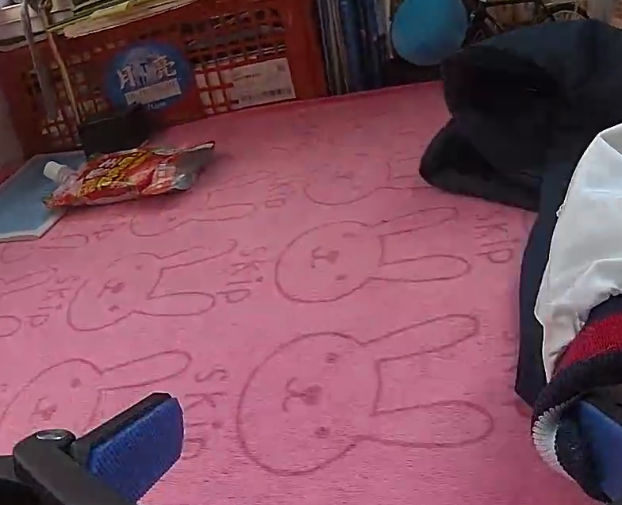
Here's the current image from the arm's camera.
Q: Point to the pink rabbit-print mat, then give the depth in millimetres.
A: (261, 312), 297 millimetres
Q: Give me the depth of the spot at pixel (280, 338). (in millimetres) Tell me briefly.
A: I'd say 278 millimetres.
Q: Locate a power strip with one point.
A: The camera can't see the power strip from here.
Q: Which is the more faraway one, the spot at pixel (308, 482) or the snack packet at (127, 171)? Tell me briefly.
A: Looks like the snack packet at (127, 171).
